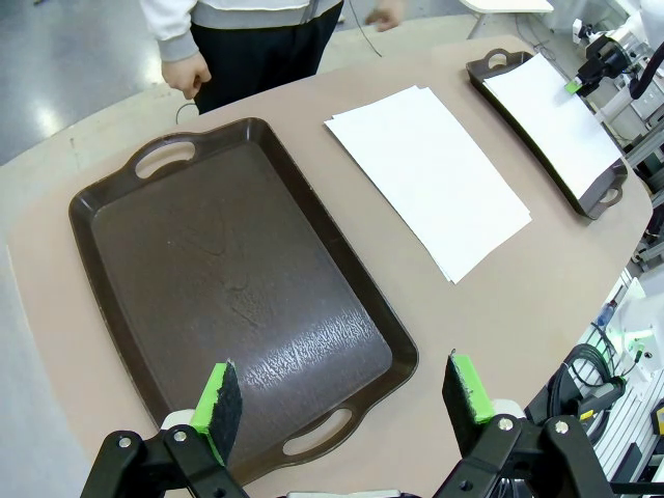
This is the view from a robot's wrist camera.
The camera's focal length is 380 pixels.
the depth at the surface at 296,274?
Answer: 0.437 metres
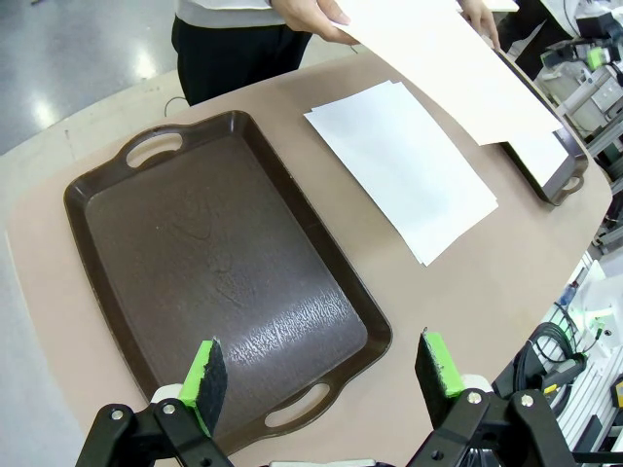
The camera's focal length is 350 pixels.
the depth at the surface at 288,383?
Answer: 0.384 metres
